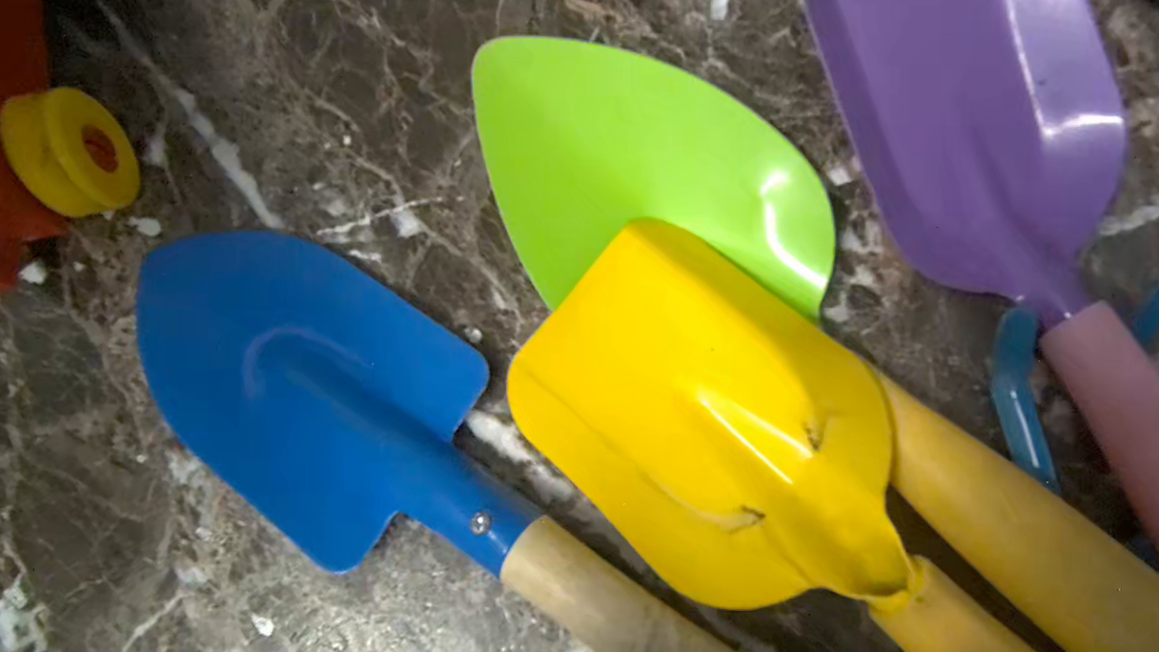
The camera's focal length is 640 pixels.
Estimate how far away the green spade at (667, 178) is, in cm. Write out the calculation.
True size ~ 8.4 cm
Edges: (487, 170), (823, 185)
Size in pixels = sqrt((823 - 487)**2 + (185 - 170)**2) = 336 px
Distance = focal length * true size / size in pixels = 640 * 8.4 / 336 = 16.0 cm
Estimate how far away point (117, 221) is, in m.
0.17
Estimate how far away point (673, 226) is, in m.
0.17
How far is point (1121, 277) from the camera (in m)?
0.17
